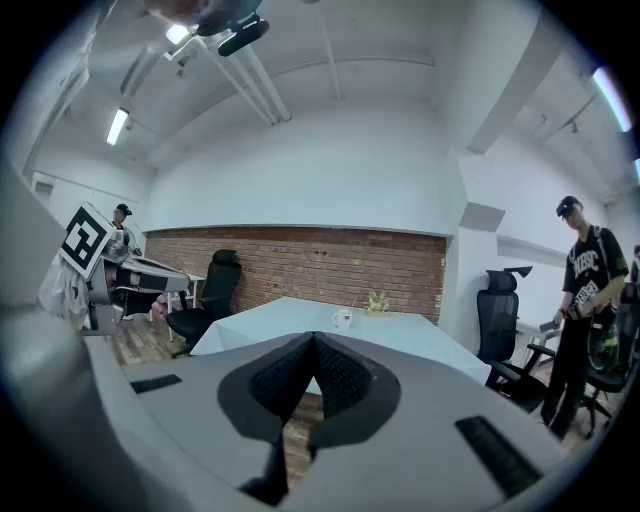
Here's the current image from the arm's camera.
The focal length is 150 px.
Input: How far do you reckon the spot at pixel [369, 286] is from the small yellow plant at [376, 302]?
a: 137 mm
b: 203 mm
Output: b: 203 mm
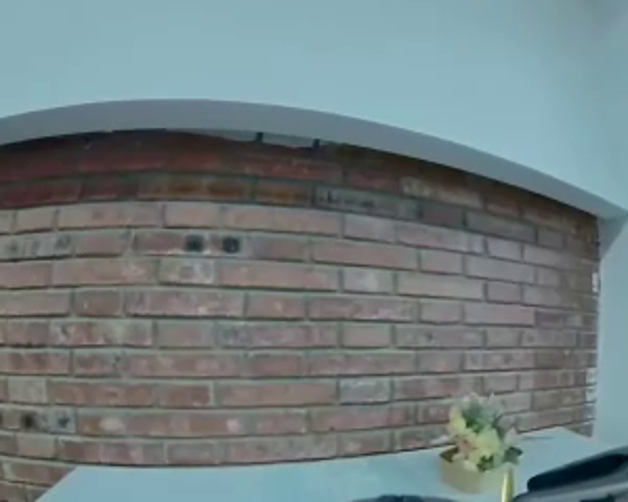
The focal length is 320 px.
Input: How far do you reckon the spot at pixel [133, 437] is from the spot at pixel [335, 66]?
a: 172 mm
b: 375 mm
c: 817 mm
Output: c: 817 mm
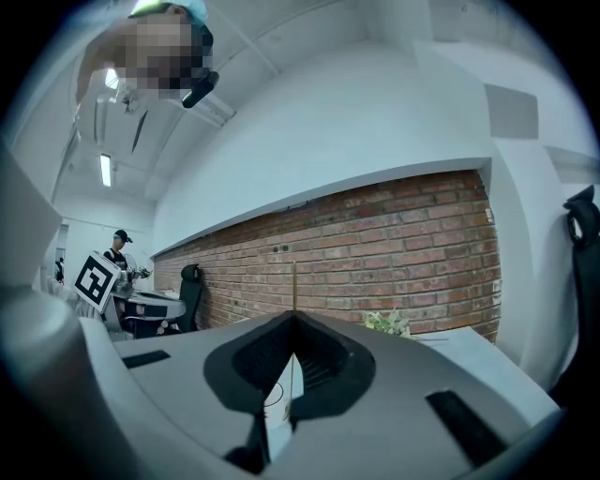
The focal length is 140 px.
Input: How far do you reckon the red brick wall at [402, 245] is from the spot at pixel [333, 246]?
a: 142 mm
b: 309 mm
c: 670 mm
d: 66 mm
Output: b: 309 mm
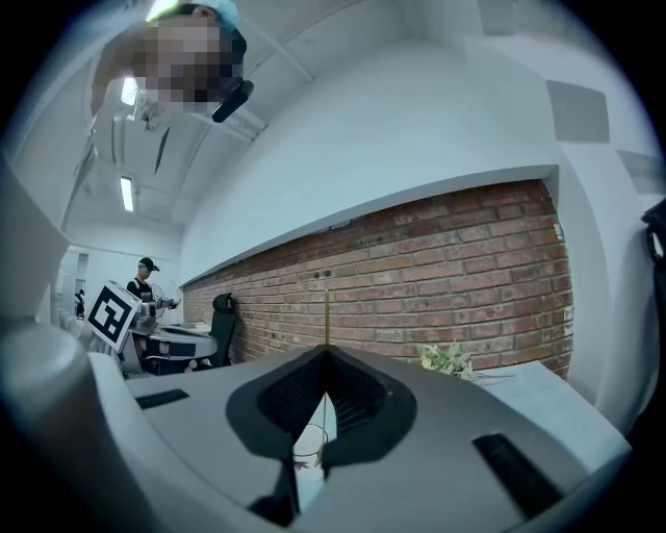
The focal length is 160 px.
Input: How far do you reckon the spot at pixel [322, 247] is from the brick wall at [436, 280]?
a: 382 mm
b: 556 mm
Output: b: 556 mm
